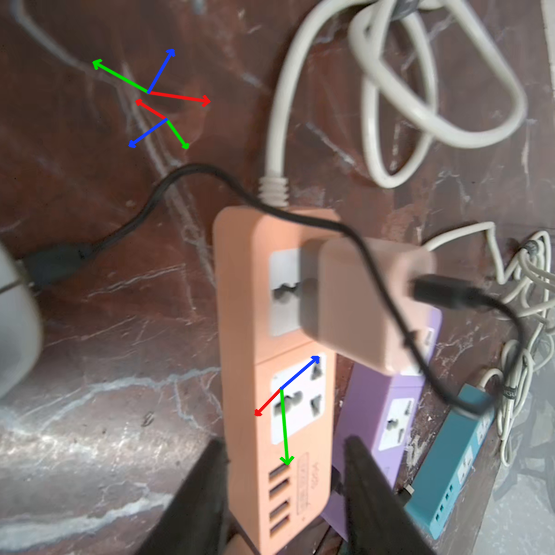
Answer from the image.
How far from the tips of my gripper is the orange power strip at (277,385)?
The gap is 4.1 cm.
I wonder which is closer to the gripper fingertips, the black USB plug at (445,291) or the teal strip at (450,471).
The black USB plug is nearer.
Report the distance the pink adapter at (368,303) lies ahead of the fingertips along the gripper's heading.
Approximately 2.8 cm.
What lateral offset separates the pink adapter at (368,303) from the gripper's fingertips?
2.8 cm right.
